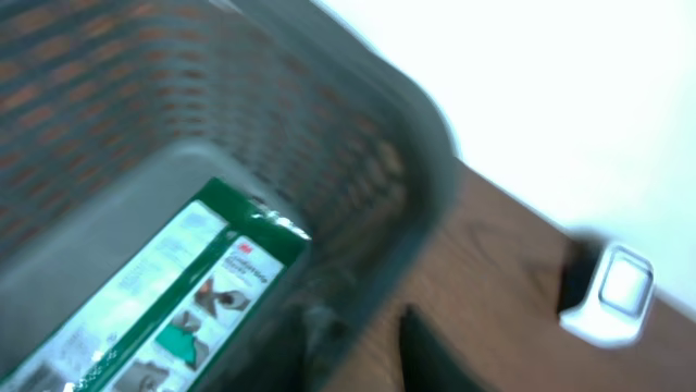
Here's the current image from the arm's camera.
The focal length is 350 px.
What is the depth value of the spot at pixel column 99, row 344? 328 mm
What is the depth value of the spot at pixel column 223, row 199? 418 mm
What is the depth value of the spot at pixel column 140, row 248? 375 mm
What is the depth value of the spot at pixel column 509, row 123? 486 mm
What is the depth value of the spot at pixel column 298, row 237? 424 mm
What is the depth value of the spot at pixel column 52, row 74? 268 mm
